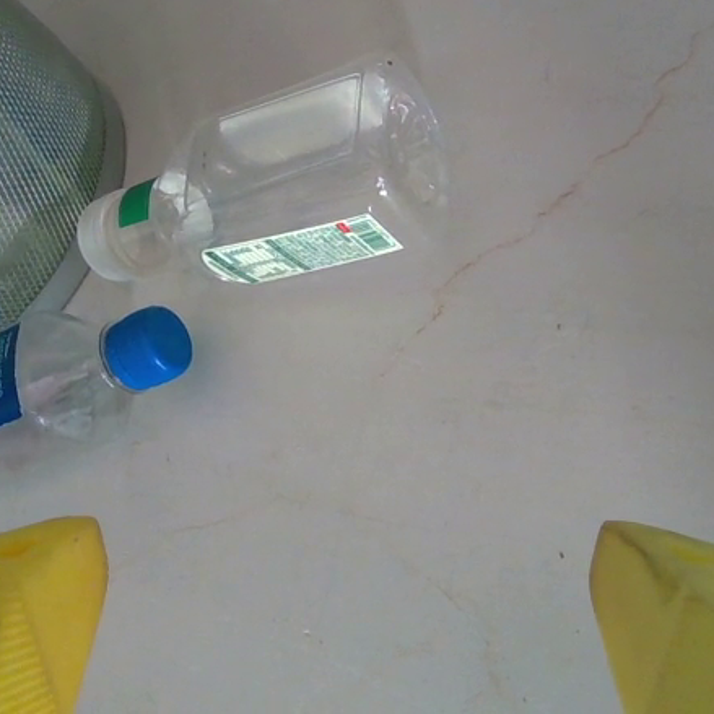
the small bottle located at column 319, row 176 grasp width = 0.064 metres.
